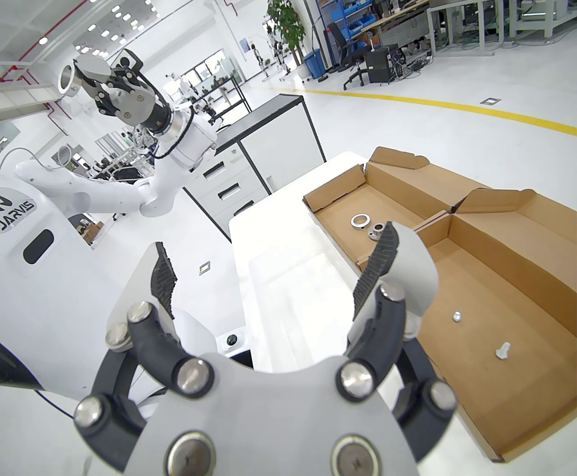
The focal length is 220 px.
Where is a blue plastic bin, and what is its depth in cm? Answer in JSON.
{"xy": [315, 65], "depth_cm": 435.4}
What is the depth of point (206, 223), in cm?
242.5
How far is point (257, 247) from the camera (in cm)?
71.7
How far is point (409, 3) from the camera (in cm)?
274.3
